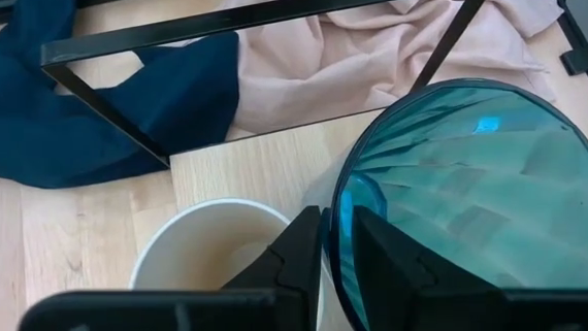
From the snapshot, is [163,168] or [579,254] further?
[163,168]

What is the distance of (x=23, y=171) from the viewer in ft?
0.98

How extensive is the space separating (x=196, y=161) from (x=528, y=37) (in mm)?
358

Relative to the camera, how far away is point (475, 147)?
12.0cm

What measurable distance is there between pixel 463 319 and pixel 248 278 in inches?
1.43

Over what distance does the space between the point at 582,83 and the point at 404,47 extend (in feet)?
0.64

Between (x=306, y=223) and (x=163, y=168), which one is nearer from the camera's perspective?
(x=306, y=223)

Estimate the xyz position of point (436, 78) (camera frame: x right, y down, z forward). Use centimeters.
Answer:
(14.5, -8.8, 33.2)

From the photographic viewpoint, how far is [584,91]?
33.1 cm

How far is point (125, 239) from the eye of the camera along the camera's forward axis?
0.30 m

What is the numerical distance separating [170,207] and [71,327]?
11.33 inches

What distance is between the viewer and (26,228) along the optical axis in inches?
12.13

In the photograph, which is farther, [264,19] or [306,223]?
[264,19]

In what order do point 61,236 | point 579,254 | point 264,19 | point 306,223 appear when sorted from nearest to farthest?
1. point 306,223
2. point 579,254
3. point 264,19
4. point 61,236

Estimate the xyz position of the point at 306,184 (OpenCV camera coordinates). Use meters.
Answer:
(0.010, 0.015, 0.265)

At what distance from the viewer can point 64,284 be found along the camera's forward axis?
0.963 feet

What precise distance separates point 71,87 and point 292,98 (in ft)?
0.57

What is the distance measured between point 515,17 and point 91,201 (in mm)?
457

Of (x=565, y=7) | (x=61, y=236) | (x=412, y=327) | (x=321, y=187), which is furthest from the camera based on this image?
(x=565, y=7)

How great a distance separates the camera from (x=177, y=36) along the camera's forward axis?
0.484 feet

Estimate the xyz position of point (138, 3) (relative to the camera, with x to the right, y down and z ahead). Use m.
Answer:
(-0.172, -0.180, 0.374)

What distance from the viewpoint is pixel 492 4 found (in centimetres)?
33.8

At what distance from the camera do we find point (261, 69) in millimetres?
312
